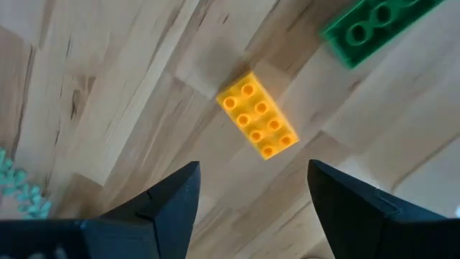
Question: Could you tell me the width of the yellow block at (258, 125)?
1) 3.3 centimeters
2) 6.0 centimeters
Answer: 1) 3.3 centimeters

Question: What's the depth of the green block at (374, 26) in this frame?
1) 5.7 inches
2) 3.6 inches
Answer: 1) 5.7 inches

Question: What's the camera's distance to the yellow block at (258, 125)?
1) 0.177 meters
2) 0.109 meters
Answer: 1) 0.177 meters

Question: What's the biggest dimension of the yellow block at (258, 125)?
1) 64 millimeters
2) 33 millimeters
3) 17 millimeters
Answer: 1) 64 millimeters

